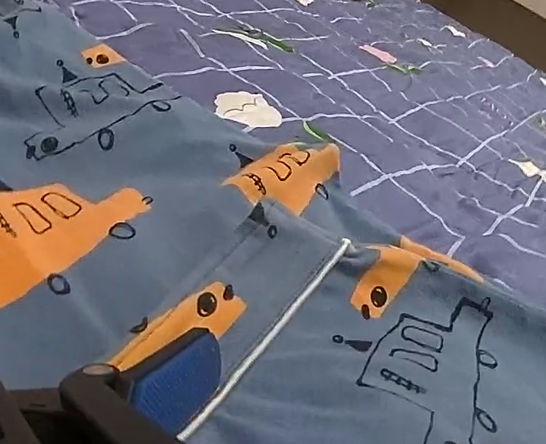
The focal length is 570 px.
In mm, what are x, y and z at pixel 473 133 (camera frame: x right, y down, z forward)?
(185, -83, 498)

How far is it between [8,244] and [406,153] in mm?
282

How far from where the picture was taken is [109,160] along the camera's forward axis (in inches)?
9.43

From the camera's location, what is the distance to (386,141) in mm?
387

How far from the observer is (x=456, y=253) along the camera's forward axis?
0.939 ft

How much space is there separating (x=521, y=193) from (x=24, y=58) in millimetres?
362

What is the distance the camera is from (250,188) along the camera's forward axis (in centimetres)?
25.1

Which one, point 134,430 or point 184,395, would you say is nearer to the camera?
point 134,430

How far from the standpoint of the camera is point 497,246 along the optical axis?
302 mm

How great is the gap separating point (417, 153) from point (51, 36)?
26.2 centimetres

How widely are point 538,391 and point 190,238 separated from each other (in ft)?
0.48

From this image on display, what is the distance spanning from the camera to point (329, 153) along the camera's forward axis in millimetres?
288

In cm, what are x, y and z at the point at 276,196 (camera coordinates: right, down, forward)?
(0.2, -1.1, 25.5)

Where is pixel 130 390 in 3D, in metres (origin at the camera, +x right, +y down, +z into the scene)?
(-0.026, 0.030, 0.096)

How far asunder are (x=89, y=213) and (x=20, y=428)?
142mm

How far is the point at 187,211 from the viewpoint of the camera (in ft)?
0.77

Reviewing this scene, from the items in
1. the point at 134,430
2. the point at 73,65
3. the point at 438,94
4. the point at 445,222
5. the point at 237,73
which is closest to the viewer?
the point at 134,430

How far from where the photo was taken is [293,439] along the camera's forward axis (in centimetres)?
14.2

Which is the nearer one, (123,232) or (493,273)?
(123,232)

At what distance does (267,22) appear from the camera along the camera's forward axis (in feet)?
1.74

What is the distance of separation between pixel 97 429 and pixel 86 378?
15mm

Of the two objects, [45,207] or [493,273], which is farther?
[493,273]

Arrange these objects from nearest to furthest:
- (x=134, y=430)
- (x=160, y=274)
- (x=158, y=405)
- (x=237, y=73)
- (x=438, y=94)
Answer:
1. (x=134, y=430)
2. (x=158, y=405)
3. (x=160, y=274)
4. (x=237, y=73)
5. (x=438, y=94)
